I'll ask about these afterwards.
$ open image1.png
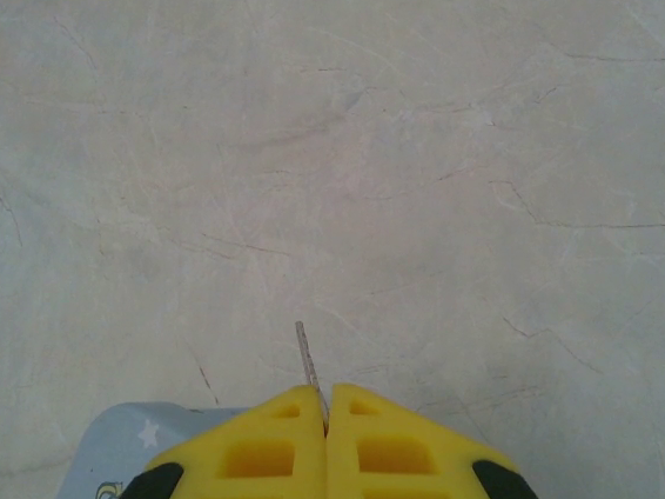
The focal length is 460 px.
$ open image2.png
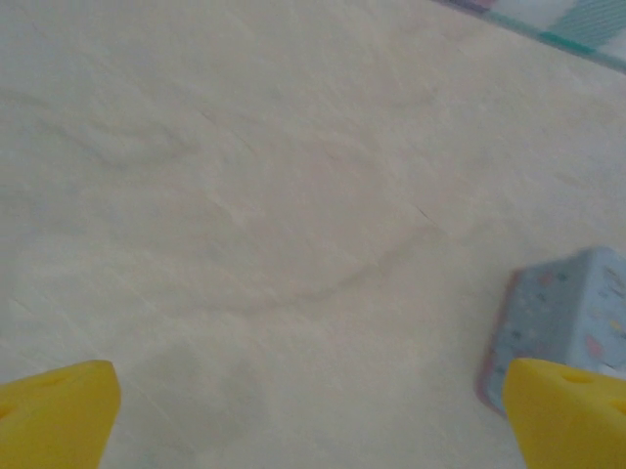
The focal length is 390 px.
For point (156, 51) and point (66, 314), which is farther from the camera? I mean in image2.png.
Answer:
Point (156, 51).
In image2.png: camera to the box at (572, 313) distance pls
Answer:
25 cm.
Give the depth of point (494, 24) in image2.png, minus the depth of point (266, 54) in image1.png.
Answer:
20 cm.
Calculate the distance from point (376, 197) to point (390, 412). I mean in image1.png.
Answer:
12 cm.
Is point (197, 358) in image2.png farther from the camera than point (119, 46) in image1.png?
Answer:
No.
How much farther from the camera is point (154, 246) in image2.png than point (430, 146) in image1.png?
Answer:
6 cm.
